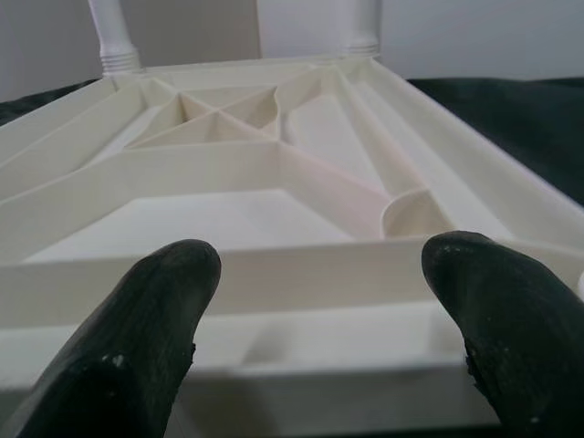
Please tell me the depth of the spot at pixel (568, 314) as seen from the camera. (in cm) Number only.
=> 6.2
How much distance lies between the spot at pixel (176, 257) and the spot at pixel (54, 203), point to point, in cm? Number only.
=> 14.9
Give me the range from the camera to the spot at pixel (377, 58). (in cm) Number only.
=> 42.7
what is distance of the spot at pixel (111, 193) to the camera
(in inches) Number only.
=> 8.6
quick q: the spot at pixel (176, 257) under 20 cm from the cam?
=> yep
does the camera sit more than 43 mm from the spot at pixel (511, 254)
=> yep
